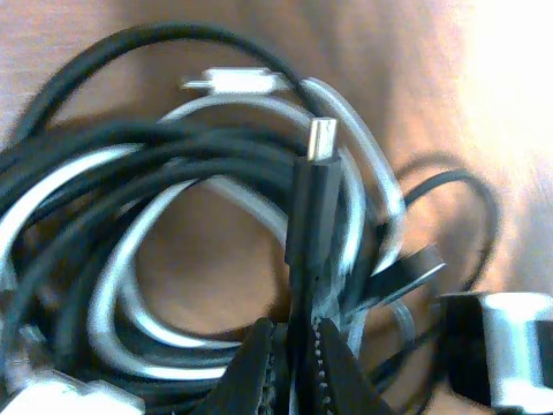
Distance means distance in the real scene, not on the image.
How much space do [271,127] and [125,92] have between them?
0.044m

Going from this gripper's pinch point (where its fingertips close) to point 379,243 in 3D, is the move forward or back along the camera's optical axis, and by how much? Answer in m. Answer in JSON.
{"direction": "forward", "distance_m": 0.053}

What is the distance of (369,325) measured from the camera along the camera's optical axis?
16.3 centimetres

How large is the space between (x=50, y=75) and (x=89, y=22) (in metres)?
0.016

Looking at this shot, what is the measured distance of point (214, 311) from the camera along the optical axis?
0.124 metres

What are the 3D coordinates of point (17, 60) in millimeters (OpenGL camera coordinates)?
(-58, 33, -87)

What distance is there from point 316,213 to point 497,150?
0.157 m

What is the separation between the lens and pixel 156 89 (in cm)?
10.2

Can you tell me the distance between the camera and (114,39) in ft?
0.311

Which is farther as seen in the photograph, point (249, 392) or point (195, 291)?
point (195, 291)

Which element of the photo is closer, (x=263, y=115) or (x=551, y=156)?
(x=263, y=115)

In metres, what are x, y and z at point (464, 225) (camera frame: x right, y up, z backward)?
(0.096, -0.009, -0.186)

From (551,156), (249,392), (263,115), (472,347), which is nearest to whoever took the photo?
(249,392)

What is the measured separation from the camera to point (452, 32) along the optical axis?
0.154 meters

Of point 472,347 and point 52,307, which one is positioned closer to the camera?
point 52,307

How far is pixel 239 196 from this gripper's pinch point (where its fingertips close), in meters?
0.047

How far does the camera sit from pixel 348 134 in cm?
13.7

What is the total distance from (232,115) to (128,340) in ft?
0.229

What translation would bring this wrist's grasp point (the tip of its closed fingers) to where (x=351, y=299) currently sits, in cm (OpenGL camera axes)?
(2.3, 0.1, -3.8)

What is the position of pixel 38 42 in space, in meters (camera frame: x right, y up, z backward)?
(-0.054, 0.038, -0.088)

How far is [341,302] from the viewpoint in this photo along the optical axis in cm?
13.2

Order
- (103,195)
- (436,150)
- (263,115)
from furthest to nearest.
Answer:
(436,150), (263,115), (103,195)

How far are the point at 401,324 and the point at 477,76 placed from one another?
121mm

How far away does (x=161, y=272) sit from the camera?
0.371 ft

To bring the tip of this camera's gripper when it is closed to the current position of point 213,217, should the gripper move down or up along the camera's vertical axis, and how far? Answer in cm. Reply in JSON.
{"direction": "up", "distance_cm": 3.1}

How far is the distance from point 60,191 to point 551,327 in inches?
5.98

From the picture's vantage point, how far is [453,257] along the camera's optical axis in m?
0.186
